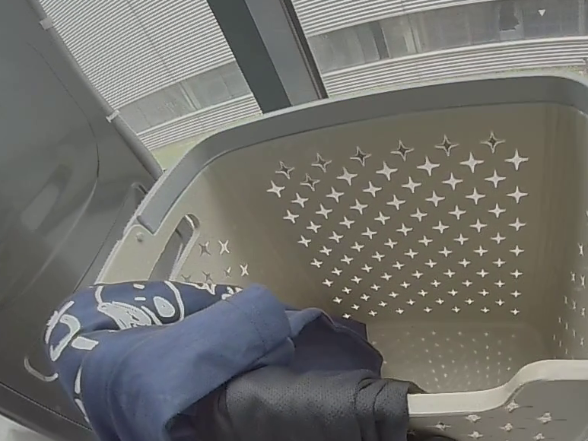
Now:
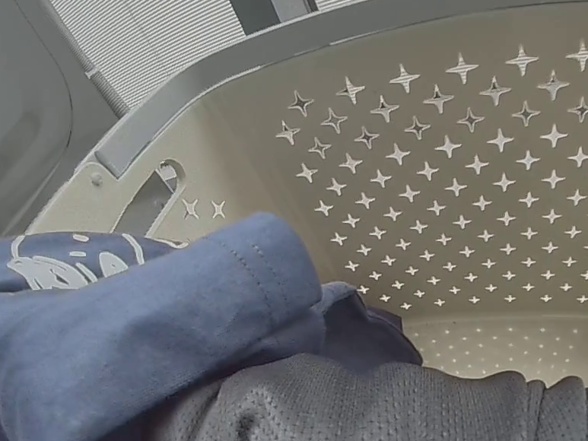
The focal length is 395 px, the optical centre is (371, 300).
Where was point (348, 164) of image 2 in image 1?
[321, 212]
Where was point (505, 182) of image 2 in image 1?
[442, 226]
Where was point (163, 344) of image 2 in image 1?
[213, 363]
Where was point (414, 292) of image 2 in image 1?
[379, 302]
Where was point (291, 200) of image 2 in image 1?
[280, 235]
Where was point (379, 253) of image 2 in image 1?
[349, 274]
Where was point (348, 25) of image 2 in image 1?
[316, 117]
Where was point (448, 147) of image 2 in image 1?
[396, 202]
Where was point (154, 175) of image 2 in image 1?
[177, 226]
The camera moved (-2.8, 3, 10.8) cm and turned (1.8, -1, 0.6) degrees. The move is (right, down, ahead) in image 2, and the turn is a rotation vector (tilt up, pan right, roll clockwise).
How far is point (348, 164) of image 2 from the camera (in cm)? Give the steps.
Same point in image 1: (321, 212)
Lens distortion: small
With the camera's turn undone = (321, 212) rotated by (-1.8, 1, -0.6) degrees = (327, 226)
Disparity in y = 226 - 164 = 62 px
Pixels from centre = 226 - 300 = -74 px
Depth = (focal length × move down - pixels from centre × move ahead) / disparity = (395 × 3 - (-74) × 10.8) / 62 = (1185 - (-799.2)) / 62 = 1984.2 / 62 = 32.0 cm
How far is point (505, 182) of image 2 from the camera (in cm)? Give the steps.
Same point in image 1: (442, 226)
Lens distortion: too large to triangulate
Depth by eye ≈ 30.2 cm
